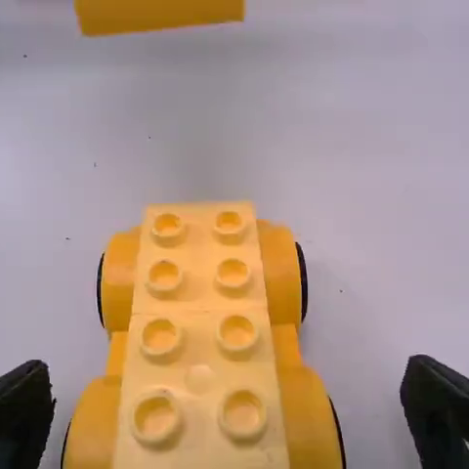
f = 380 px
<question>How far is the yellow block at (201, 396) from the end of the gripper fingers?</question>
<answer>approximately 0.021 metres</answer>
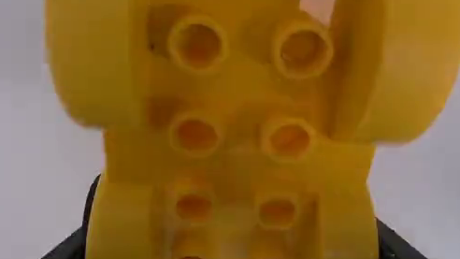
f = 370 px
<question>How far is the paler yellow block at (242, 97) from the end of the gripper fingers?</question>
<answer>approximately 0.045 metres</answer>
